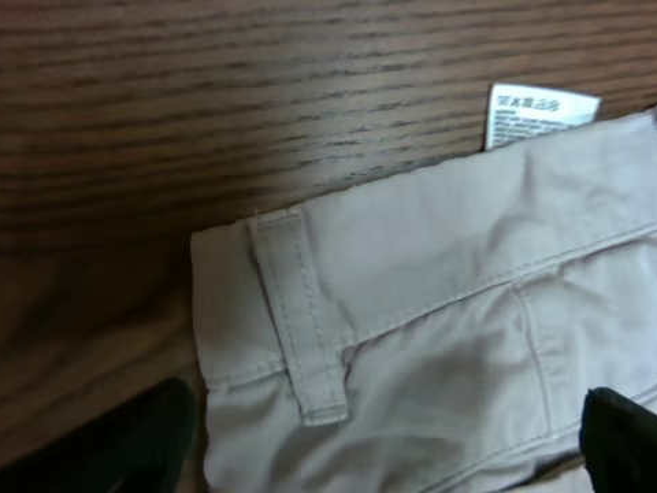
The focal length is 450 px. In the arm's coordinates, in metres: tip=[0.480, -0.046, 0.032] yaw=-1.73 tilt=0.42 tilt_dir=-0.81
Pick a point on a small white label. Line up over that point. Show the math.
Small white label: pixel (533, 111)
Where the gripper would land: (353, 344)
Error right in the picture: about 0.056 m
Error up in the picture: about 0.070 m
Picture right, in the arm's axes = (cos(yaw), sin(yaw)) = (cos(-1.73), sin(-1.73)) = (-0.159, -0.987)
Picture up, in the arm's axes = (-sin(yaw), cos(yaw)) = (0.987, -0.159)
Move = error right * picture right + error up * picture up = 0.056 * (-0.159, -0.987) + 0.070 * (0.987, -0.159) = (0.060, -0.066) m
Target = tip + move = (0.480, -0.046) + (0.060, -0.066) = (0.540, -0.112) m
Distance to move = sqrt(0.060^2 + (-0.066)^2) = 0.089 m
Lined up already (within 0.02 m)? 0.089 >= 0.02, so no
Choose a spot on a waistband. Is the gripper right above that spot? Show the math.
Waistband: pixel (320, 273)
Where the gripper would land: (353, 344)
Error right in the picture: about -0.010 m
Error up in the picture: about 0.022 m
Picture right, in the arm's axes = (cos(yaw), sin(yaw)) = (cos(-1.73), sin(-1.73)) = (-0.159, -0.987)
Picture up, in the arm's axes = (-sin(yaw), cos(yaw)) = (0.987, -0.159)
Move = error right * picture right + error up * picture up = -0.010 * (-0.159, -0.987) + 0.022 * (0.987, -0.159) = (0.023, 0.006) m
Target = tip + move = (0.480, -0.046) + (0.023, 0.006) = (0.503, -0.040) m
Distance to move = sqrt(0.023^2 + 0.006^2) = 0.024 m
Lined up (within 0.02 m)? 0.024 >= 0.02, so no
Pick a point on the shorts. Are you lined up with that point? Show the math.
Shorts: pixel (578, 260)
Where the gripper would land: (353, 344)
Error right in the picture: about 0.076 m
Error up in the picture: about 0.022 m
Picture right, in the arm's axes = (cos(yaw), sin(yaw)) = (cos(-1.73), sin(-1.73)) = (-0.159, -0.987)
Picture up, in the arm's axes = (-sin(yaw), cos(yaw)) = (0.987, -0.159)
Move = error right * picture right + error up * picture up = 0.076 * (-0.159, -0.987) + 0.022 * (0.987, -0.159) = (0.010, -0.079) m
Target = tip + move = (0.480, -0.046) + (0.010, -0.079) = (0.490, -0.125) m
Distance to move = sqrt(0.010^2 + (-0.079)^2) = 0.080 m
Lined up (within 0.02 m)? 0.080 >= 0.02, so no
